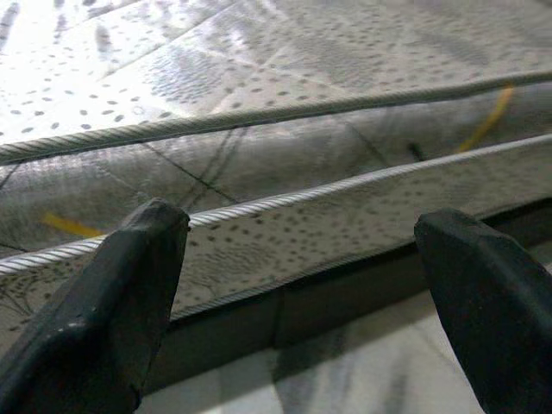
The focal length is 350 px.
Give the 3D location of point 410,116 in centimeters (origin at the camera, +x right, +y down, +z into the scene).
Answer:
(11.7, -7.8, 30.5)

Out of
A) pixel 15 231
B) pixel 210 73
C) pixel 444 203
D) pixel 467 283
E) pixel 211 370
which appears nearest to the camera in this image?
pixel 467 283

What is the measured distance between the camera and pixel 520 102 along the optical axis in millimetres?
354

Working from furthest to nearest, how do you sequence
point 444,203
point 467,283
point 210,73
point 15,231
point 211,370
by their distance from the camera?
point 211,370 > point 444,203 > point 210,73 > point 15,231 > point 467,283

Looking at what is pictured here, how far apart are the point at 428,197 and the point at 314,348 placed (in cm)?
33.8

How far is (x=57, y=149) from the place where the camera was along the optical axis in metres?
0.219

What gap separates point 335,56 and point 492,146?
0.189 m

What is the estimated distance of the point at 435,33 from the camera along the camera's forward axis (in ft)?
1.379

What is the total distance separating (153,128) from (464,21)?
0.448 m

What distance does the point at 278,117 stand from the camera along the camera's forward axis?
267 mm

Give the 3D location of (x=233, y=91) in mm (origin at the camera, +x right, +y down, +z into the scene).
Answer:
(-36, -92, 284)

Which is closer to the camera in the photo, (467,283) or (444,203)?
(467,283)

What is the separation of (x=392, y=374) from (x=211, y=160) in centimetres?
50.0

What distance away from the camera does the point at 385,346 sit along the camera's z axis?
597 millimetres

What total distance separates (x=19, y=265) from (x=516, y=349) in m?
0.268

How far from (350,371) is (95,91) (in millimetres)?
531

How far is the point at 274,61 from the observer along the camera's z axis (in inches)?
12.79

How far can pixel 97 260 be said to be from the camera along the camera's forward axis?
0.214 ft

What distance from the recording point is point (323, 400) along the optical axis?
53.0 cm

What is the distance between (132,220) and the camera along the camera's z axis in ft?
0.268

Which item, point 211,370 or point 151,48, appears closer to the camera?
point 151,48

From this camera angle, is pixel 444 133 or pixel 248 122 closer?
pixel 248 122

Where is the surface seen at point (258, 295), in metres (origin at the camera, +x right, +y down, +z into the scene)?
(-0.022, 0.101, 0.389)
